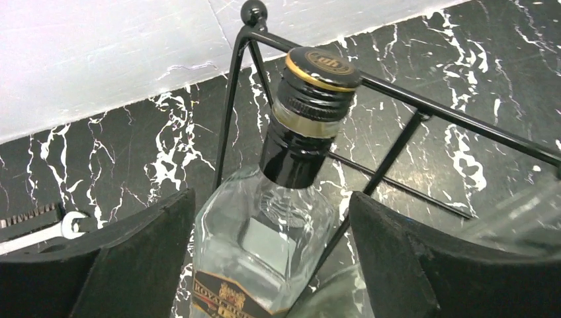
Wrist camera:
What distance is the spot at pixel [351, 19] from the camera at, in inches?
About 11.9 in
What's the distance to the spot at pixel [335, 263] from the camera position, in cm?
About 29.6 cm
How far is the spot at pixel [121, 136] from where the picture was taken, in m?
About 0.345 m
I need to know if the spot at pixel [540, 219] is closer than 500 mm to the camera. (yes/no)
Yes
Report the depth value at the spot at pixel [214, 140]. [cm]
About 33.0 cm
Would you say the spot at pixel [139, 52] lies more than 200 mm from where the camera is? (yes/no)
Yes
